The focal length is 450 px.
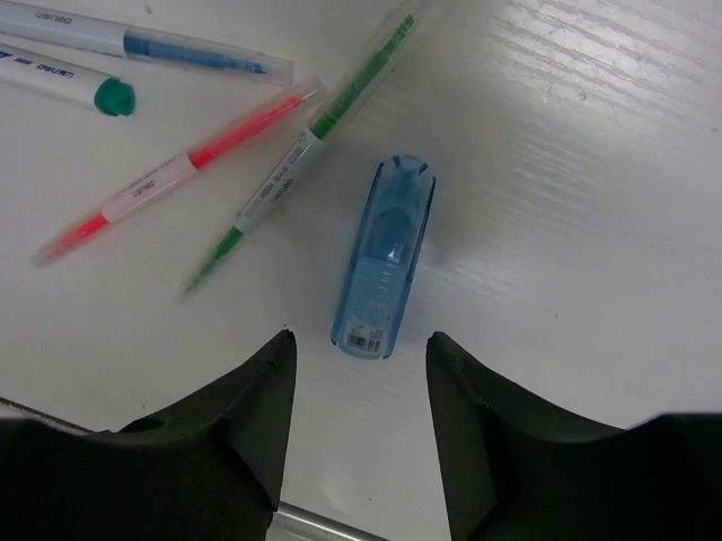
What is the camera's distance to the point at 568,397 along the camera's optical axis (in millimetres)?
190

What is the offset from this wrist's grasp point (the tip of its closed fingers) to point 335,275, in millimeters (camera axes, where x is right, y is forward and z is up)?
(-11, 28, 22)

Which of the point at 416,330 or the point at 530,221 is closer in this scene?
the point at 530,221

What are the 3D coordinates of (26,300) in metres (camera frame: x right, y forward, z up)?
(-0.166, 0.212, -0.012)

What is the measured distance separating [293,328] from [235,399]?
0.351 ft

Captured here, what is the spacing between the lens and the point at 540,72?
12.9cm

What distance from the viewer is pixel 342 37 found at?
0.436 feet

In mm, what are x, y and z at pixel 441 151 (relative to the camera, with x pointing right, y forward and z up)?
(24, 146, 41)

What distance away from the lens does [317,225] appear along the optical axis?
0.167 m

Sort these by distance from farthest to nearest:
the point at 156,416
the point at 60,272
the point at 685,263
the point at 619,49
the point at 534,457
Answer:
1. the point at 60,272
2. the point at 685,263
3. the point at 619,49
4. the point at 156,416
5. the point at 534,457

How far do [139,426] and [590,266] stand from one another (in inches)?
5.81

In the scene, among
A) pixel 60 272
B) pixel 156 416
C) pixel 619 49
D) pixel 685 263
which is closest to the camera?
pixel 156 416

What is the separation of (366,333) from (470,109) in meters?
0.088

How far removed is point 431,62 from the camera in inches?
5.22

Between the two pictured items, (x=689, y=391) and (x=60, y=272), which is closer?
(x=689, y=391)

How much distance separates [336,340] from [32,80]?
0.142m

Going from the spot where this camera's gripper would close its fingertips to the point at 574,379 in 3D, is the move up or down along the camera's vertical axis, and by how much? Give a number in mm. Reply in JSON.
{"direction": "down", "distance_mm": 22}

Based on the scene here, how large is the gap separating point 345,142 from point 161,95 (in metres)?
0.065

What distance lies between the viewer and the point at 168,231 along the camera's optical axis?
0.586ft

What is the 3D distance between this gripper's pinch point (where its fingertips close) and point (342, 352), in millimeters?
50

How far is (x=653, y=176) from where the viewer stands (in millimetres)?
139

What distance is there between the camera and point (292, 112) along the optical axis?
0.480 feet

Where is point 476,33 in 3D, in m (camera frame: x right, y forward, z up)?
(0.031, 0.127, 0.070)

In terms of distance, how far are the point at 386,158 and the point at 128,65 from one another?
9.2 cm

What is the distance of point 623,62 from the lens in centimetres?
12.5

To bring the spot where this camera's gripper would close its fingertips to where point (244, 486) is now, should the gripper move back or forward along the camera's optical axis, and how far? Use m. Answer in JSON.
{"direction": "back", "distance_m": 0.066}

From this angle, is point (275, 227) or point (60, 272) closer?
point (275, 227)
